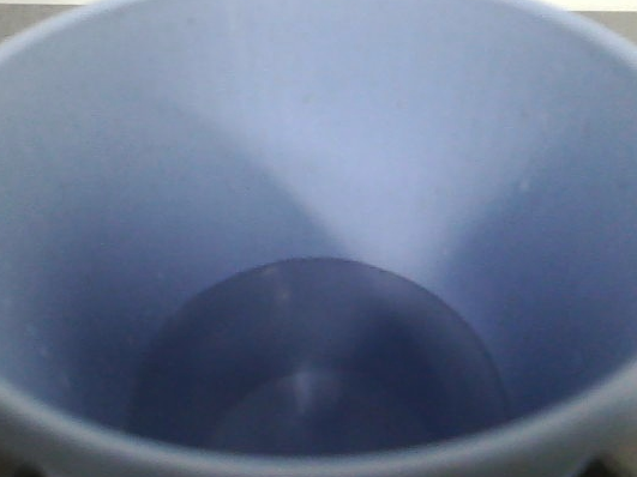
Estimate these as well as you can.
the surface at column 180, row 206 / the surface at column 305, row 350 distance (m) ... 0.045
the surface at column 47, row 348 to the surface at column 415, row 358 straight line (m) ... 0.075
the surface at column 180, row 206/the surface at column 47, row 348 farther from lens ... surface at column 180, row 206
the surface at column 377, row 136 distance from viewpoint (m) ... 0.108
